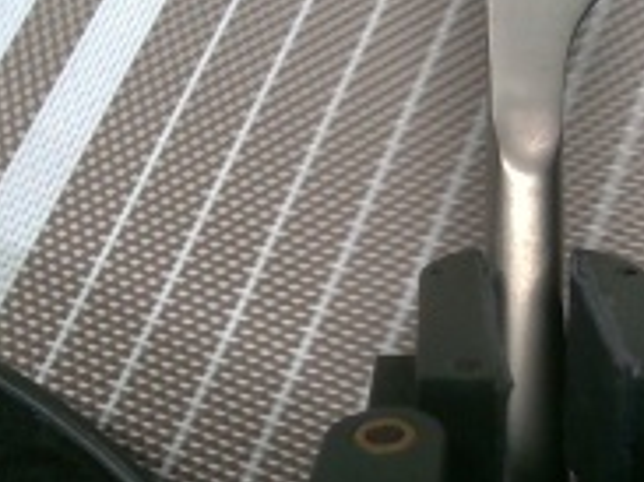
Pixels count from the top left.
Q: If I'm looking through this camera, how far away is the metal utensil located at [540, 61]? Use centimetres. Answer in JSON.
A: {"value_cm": 10.7}
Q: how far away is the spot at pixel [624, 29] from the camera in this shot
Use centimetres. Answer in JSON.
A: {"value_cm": 13.4}
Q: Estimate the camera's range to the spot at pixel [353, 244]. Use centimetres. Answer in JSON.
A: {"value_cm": 13.1}
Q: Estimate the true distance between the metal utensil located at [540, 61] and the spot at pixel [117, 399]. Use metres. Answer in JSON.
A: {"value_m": 0.085}
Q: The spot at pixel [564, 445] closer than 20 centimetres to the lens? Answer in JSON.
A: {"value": true}
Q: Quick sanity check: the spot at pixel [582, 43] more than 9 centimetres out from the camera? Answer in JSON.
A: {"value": true}
